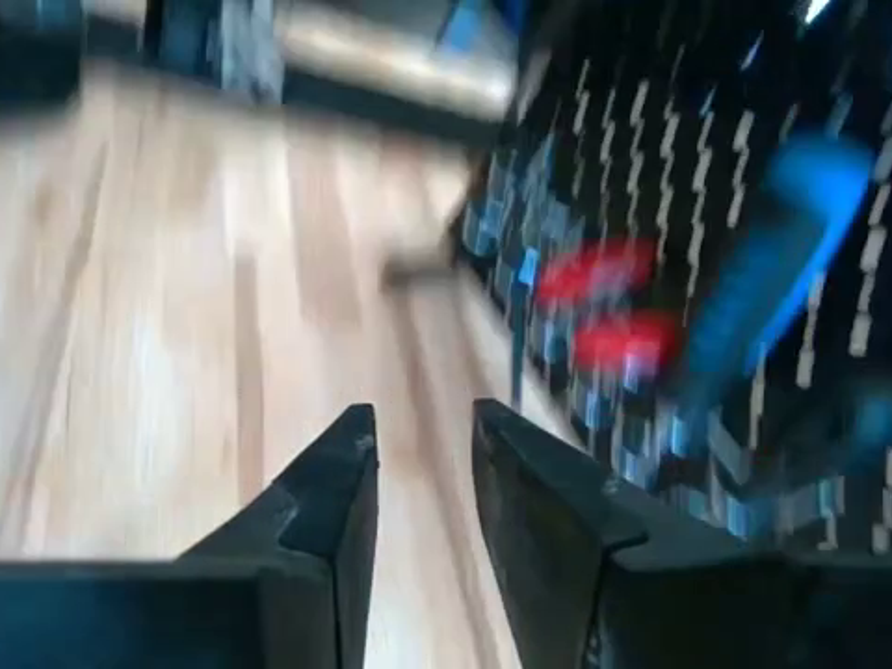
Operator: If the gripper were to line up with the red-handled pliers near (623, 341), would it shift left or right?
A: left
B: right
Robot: B
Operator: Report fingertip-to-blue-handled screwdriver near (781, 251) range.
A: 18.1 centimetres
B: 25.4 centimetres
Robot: A
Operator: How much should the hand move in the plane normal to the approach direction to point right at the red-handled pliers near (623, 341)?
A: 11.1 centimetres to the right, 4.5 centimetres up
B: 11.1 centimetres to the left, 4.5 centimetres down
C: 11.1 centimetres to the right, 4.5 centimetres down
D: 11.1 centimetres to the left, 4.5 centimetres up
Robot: C
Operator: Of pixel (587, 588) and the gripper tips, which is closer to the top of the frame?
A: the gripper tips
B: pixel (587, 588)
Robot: A
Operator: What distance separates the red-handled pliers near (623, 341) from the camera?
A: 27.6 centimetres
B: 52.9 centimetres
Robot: A
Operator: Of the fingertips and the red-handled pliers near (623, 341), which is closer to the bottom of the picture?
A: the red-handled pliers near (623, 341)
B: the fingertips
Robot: B
